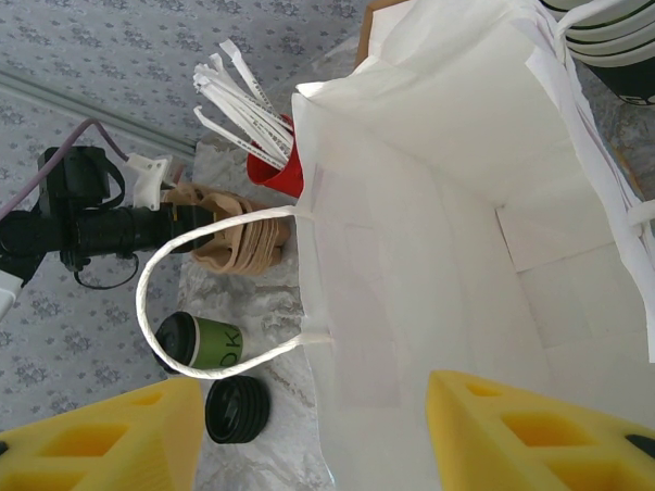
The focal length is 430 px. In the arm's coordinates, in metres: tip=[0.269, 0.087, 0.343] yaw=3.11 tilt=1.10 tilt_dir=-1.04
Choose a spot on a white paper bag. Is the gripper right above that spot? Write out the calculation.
White paper bag: at (426, 188)
Going straight down, the gripper lands at: (649, 403)
Error right in the picture ≈ -0.066 m
Error up in the picture ≈ 0.149 m
Picture right, in the arm's axes = (cos(yaw), sin(yaw)) = (cos(3.11), sin(3.11)) = (-1.000, 0.032)
Picture up, in the arm's axes = (-sin(yaw), cos(yaw)) = (-0.032, -1.000)
Move = error right × picture right + error up × picture up = -0.066 × (-1.000, 0.032) + 0.149 × (-0.032, -1.000) = (0.061, -0.151) m
Target = tip + move = (0.269, 0.087) + (0.061, -0.151) = (0.330, -0.064) m
Distance to move = √(0.061² + (-0.151)²) = 0.163 m
Lined up (within 0.02 m)? 0.163 ≥ 0.02, so no
